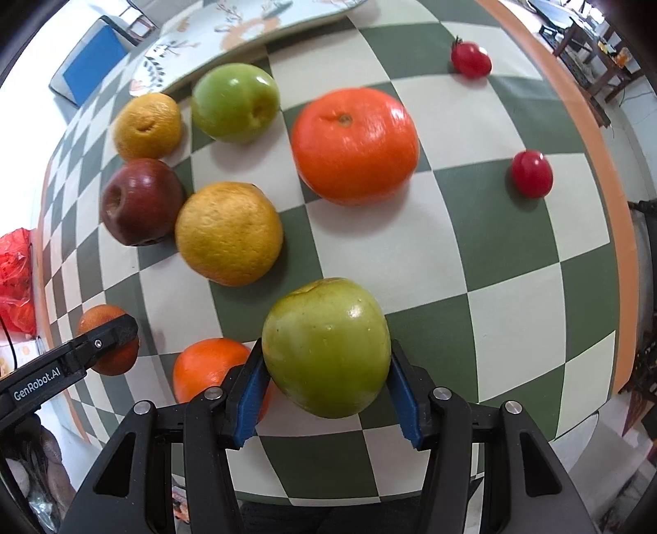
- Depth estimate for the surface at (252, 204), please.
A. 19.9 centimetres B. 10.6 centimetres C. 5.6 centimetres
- B
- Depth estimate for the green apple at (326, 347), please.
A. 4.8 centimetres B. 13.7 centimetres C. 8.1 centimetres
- C
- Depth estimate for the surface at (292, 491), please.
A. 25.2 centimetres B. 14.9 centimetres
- B
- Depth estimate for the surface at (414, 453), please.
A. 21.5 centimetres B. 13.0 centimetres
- B
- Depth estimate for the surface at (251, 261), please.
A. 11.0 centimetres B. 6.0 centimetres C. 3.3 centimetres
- A
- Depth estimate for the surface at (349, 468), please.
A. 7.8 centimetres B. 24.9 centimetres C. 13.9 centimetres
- C
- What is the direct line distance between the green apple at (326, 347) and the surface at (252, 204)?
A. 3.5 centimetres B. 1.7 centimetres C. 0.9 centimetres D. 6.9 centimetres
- D
